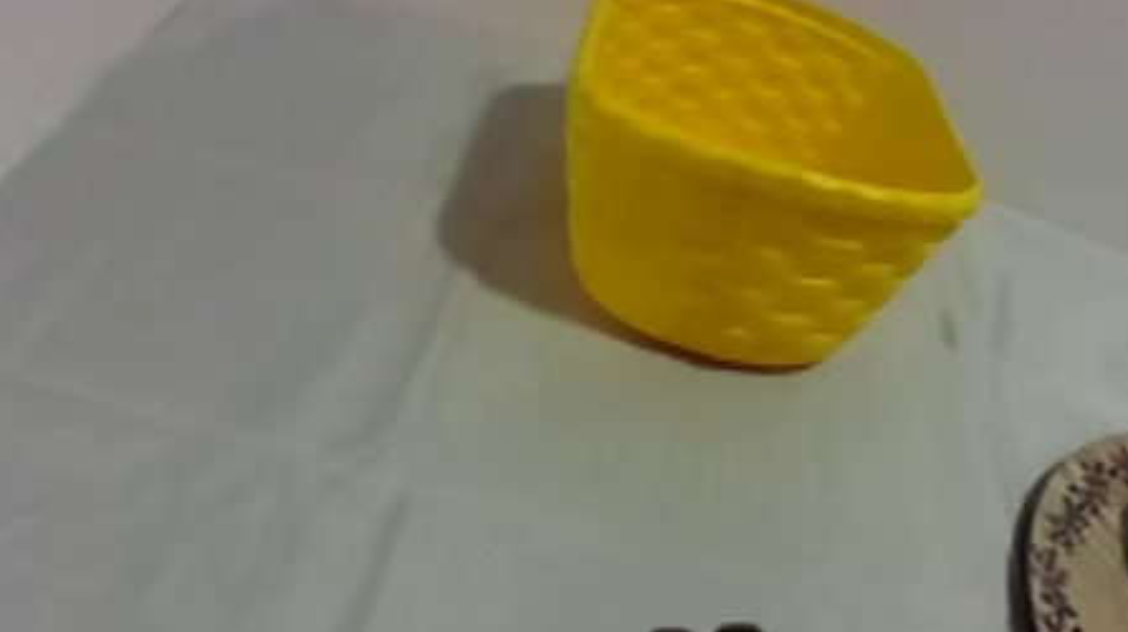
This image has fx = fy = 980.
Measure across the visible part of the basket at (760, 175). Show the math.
Actual size ≈ 17.2 cm
Edges: (568, 116), (945, 242)
Size in pixels = √((945 - 568)² + (242 - 116)²) = 397 px
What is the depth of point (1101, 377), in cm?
56.5
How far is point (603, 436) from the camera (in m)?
0.404
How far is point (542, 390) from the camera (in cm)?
41.2
